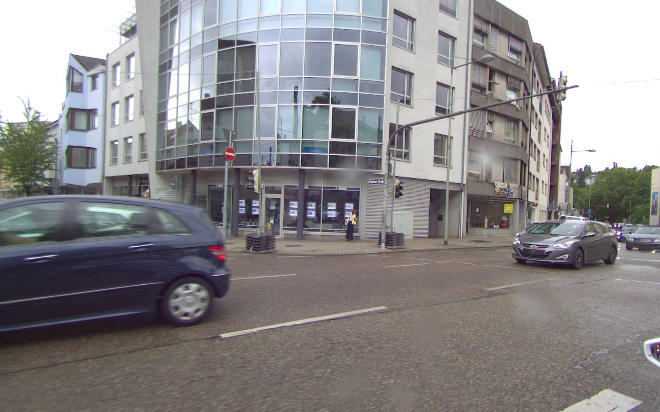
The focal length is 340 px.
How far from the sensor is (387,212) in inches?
723

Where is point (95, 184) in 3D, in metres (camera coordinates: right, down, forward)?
(-22.16, -2.13, 31.61)

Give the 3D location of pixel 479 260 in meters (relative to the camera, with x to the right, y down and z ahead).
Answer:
(4.79, 1.62, 11.05)

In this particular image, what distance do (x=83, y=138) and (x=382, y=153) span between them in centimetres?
2865

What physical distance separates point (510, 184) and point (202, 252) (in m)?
25.7

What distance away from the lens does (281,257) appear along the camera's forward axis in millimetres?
10703

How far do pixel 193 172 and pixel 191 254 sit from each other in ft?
56.1

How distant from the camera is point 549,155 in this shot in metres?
50.9

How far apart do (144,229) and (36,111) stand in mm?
39659

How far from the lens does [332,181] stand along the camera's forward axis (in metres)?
17.8

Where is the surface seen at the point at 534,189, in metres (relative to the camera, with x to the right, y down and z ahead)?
(21.49, -1.96, 36.02)

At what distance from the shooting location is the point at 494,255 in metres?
12.6

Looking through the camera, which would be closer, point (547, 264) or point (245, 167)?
point (547, 264)

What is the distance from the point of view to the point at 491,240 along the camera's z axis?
19.4m

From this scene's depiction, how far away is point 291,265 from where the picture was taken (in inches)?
354

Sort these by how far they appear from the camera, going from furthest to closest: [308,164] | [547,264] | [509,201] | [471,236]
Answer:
[509,201] > [471,236] > [308,164] > [547,264]

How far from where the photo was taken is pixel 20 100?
3413 cm

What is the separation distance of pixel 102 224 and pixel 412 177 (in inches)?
691

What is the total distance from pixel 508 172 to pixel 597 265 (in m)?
16.4

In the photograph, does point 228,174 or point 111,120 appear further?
point 111,120

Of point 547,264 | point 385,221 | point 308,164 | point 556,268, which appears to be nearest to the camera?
point 556,268

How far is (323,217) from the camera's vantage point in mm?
17768

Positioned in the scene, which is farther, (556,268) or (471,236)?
(471,236)
